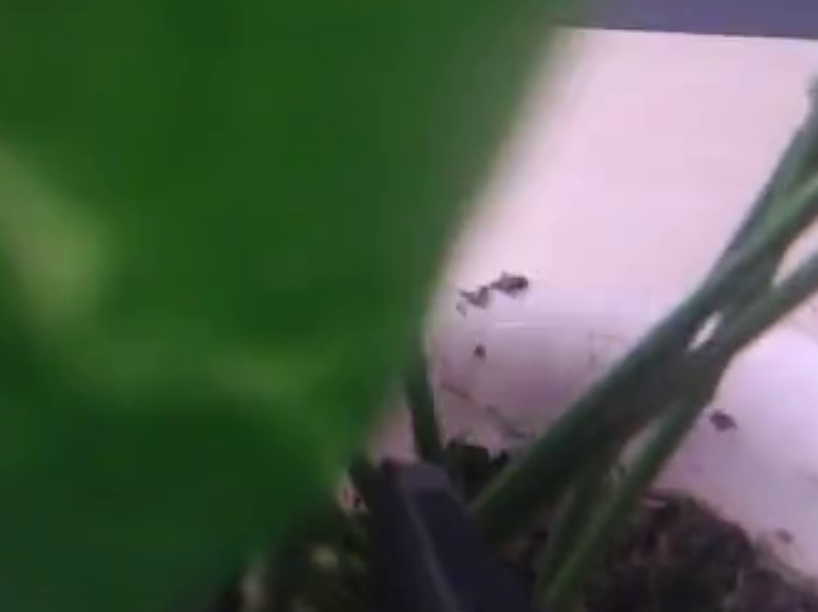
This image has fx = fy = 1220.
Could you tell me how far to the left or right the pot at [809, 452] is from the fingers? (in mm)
About 67 millimetres right.

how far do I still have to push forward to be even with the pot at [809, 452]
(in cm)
4.5 centimetres in the pointing direction.

